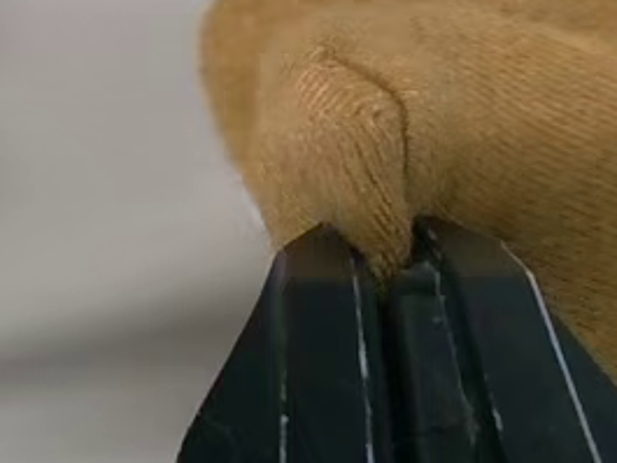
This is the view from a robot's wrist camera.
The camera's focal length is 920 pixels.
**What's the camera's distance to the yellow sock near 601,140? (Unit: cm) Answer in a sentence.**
The estimated depth of the yellow sock near 601,140 from the camera is 10.1 cm.

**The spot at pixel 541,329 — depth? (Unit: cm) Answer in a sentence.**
The scene depth at the spot at pixel 541,329 is 7.2 cm.

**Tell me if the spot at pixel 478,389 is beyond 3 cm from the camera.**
Yes.

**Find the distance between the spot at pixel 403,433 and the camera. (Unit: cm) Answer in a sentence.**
The estimated depth of the spot at pixel 403,433 from the camera is 6.7 cm.

